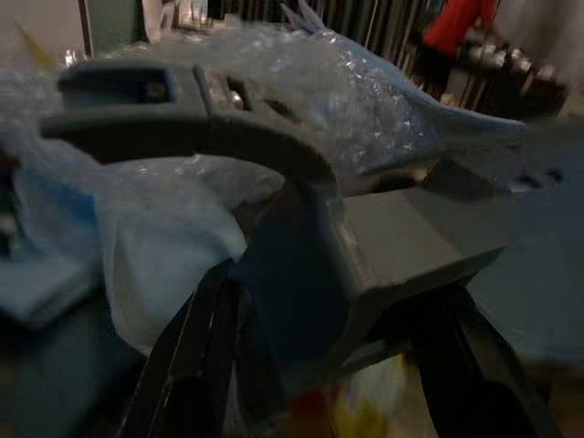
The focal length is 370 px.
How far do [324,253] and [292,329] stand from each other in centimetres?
2.0

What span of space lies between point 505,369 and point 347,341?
0.095 feet

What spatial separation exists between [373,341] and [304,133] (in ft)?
0.177

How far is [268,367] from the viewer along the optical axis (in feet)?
0.275

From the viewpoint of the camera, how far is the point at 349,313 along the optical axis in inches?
2.59

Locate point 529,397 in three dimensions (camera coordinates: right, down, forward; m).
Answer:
(0.041, 0.032, 0.064)

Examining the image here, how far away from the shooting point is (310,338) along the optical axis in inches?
2.92

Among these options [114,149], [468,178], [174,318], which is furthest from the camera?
[468,178]

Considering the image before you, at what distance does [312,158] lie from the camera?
6.4 cm

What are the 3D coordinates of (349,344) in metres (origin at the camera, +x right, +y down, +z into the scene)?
(0.011, 0.026, 0.073)

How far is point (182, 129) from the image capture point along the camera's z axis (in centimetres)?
5.6

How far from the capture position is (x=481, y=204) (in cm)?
9.6

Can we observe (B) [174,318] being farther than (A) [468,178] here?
No

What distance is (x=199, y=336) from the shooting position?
7.3 cm

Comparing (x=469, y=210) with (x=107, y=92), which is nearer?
(x=107, y=92)

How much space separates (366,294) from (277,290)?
24mm

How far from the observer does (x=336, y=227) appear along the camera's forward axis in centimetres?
6.9

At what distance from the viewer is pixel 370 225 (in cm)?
7.7

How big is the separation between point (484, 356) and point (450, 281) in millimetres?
16

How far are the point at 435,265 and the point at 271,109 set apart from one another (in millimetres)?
44

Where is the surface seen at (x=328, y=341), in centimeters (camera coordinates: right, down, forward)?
(0.7, 2.4, 7.1)

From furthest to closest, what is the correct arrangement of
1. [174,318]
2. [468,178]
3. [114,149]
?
1. [468,178]
2. [174,318]
3. [114,149]

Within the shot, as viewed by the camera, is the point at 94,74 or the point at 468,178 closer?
the point at 94,74
